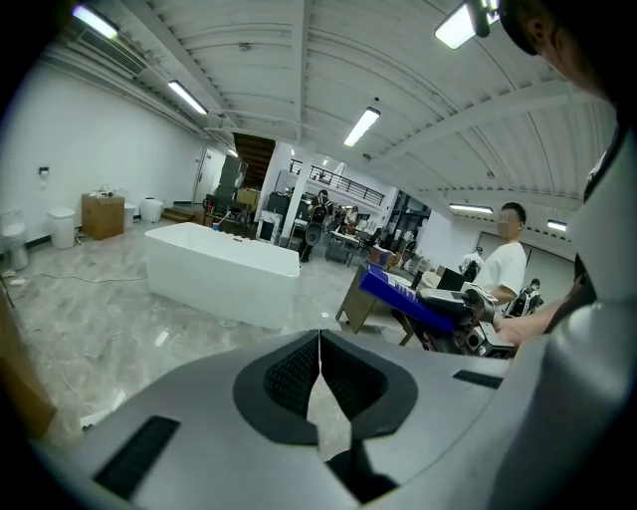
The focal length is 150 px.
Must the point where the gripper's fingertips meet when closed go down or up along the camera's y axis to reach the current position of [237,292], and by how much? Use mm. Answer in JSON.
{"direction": "down", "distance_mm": 239}

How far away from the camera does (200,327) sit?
96.4cm

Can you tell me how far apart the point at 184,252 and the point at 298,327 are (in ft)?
3.950

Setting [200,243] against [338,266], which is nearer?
[200,243]

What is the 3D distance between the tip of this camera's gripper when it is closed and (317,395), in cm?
111.4

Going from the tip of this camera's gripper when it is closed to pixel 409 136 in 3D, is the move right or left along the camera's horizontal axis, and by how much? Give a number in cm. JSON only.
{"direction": "right", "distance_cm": 152.9}

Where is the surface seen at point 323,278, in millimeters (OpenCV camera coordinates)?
(137, 417, 2778)

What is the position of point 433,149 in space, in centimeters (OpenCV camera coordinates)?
(200.2, -182.4, 186.9)

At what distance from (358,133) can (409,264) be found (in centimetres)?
505.2

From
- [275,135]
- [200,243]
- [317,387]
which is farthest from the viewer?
[275,135]

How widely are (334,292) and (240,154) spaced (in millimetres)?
4821

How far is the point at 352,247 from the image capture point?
433.1cm

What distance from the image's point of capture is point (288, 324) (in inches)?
54.73

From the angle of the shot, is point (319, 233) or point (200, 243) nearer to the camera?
point (200, 243)

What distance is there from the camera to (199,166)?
12.479 feet

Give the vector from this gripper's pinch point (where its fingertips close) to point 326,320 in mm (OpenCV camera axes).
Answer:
(110, 680, 1528)

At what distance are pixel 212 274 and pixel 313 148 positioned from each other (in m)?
3.671

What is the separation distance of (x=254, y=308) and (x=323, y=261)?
2756 mm

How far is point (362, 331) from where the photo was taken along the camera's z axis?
163.7cm

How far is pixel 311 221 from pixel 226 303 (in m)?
2.233

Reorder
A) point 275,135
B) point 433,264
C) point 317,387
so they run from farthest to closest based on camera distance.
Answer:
point 433,264 > point 275,135 > point 317,387

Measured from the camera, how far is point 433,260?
4779 mm

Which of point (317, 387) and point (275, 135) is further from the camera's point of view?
point (275, 135)

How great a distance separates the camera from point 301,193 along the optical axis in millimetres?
3594

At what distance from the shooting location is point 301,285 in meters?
2.248

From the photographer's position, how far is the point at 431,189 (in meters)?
3.343

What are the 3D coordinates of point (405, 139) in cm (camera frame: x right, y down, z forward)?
(151.7, -198.6, 196.5)
